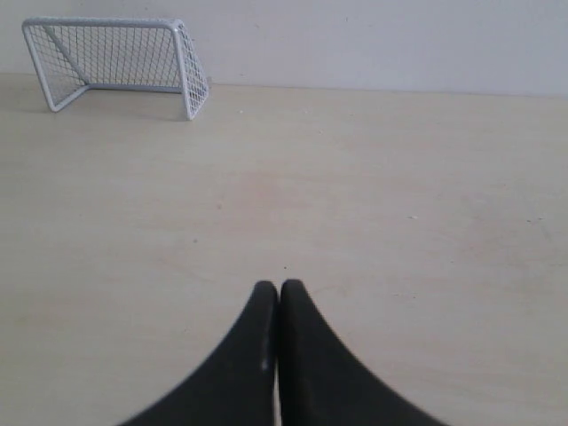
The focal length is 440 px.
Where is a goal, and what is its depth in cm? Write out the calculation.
Pixel: (80, 53)
Edge pixels: (35, 66), (201, 70)
Size in the image = sqrt((201 - 35)^2 + (70 - 66)^2) = 166 px
True size ≈ 22.5 cm
Depth = focal length * true size / size in the image = 440 * 22.5 / 166 = 59.6 cm
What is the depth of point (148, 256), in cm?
37.9
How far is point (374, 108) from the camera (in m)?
0.616
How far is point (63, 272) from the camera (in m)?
0.364
